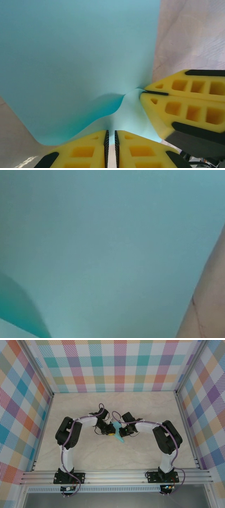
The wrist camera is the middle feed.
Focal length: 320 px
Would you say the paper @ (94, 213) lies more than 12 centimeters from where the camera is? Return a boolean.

false

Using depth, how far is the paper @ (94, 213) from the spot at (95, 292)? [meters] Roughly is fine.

approximately 0.02 meters

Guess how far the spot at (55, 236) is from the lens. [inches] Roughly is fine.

approximately 4 inches

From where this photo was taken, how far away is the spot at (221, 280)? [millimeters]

approximately 82 millimeters

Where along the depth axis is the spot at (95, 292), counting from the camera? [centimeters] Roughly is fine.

approximately 9 centimeters

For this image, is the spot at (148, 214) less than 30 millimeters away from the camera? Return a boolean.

false

